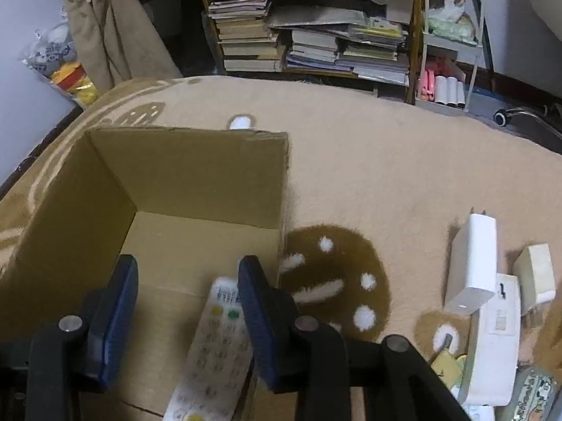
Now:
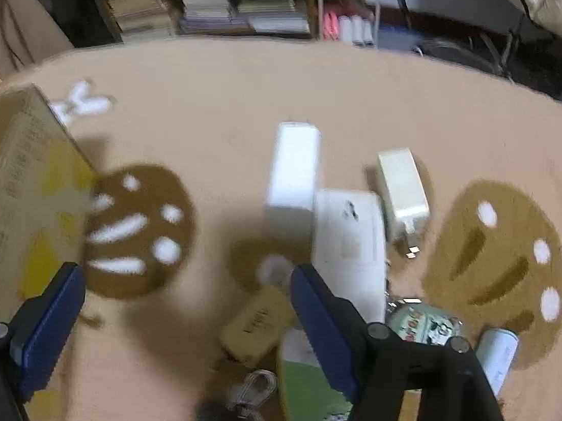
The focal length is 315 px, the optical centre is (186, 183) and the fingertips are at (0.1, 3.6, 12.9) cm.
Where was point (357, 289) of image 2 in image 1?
[502, 356]
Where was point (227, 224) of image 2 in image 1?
[414, 296]
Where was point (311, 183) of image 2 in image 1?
[495, 269]
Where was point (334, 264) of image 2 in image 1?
[491, 335]
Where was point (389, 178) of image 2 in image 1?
[535, 267]
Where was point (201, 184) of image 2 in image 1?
[392, 255]
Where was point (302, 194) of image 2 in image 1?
[490, 279]
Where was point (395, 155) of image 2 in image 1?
[539, 248]
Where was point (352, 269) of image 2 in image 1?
[500, 339]
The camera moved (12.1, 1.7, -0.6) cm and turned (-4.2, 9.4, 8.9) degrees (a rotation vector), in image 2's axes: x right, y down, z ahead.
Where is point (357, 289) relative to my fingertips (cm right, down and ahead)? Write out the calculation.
Match in image 1: (502, 356)
Lens distortion: too large to triangulate
Estimated depth ~ 15.6 cm
Right of the camera ~ 10.0 cm
Down from the camera ~ 6.1 cm
From the fingertips = (right, down, depth) - fingertips = (10.0, 6.1, 15.6) - (0.1, 3.6, 12.9) = (9.9, 2.5, 2.7) cm
Between the fingers? no
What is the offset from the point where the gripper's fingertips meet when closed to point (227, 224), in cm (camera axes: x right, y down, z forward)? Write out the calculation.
Match in image 1: (414, 296)
Lens distortion: too large to triangulate
Estimated depth ~ 21.6 cm
Right of the camera = (x - centre x) * depth / focal length = (227 - 186) * 21.6 / 315 = 2.8 cm
Down from the camera = (y - centre y) * depth / focal length = (224 - 183) * 21.6 / 315 = 2.8 cm
From the fingertips = (right, down, depth) - fingertips = (2.8, 2.8, 21.6) - (0.1, 3.6, 12.9) = (2.7, -0.8, 8.7) cm
Between the fingers? no
